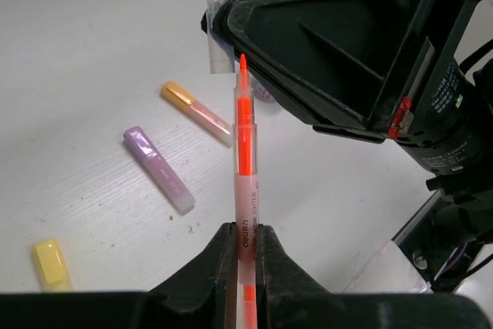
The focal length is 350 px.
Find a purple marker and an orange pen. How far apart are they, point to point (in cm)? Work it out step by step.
Purple marker: at (137, 141), depth ≈ 41.6 cm
Orange pen: at (244, 126), depth ≈ 12.7 cm
Gap across the image ≈ 14.9 cm
Depth gap = 41.6 − 12.7 = 28.9 cm
Total distance = √(gap across the image² + depth gap²) = √(14.9² + 28.9²) = 32.5 cm
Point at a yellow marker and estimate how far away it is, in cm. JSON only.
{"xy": [50, 263], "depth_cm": 33.7}
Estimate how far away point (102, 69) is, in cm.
44.5
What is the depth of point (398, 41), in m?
0.162
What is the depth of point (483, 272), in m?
0.574
